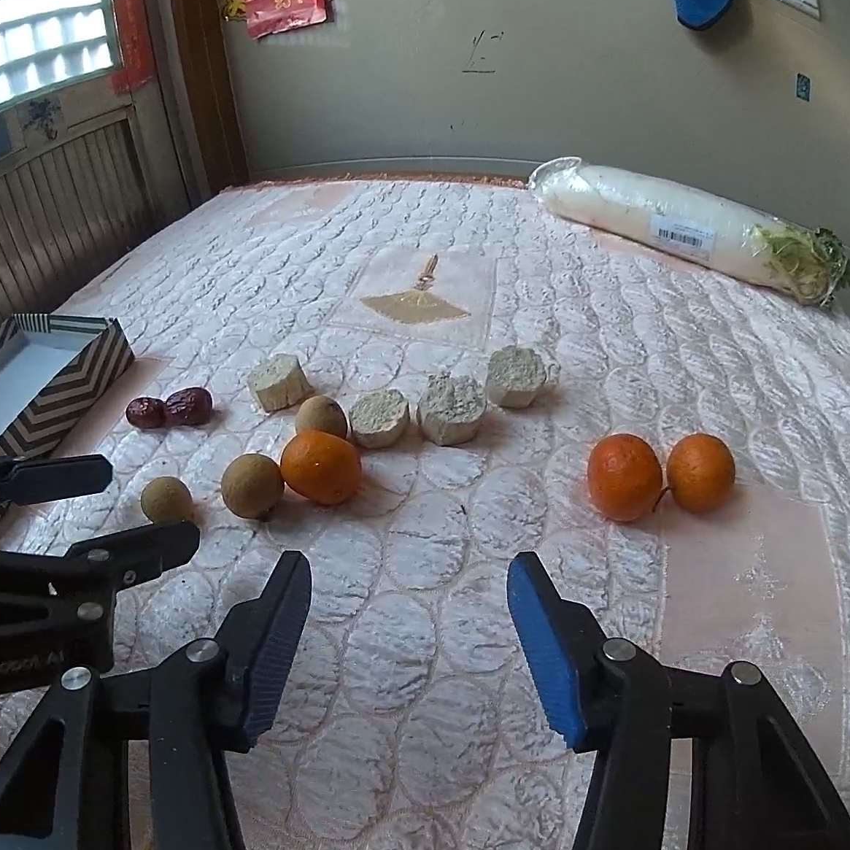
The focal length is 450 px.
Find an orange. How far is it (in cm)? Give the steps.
Location: (318, 462)
Edges: (282, 452), (360, 482)
Size in pixels = sqrt((360 - 282)**2 + (482 - 452)**2) = 84 px
Physical size ~ 3.3 cm
Distance = focal length * physical size / size in pixels = 450 * 3.3 / 84 = 17.7 cm
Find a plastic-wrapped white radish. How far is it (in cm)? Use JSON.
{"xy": [724, 235], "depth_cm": 27.7}
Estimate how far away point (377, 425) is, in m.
0.20
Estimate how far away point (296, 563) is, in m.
0.11
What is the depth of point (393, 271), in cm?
32.8
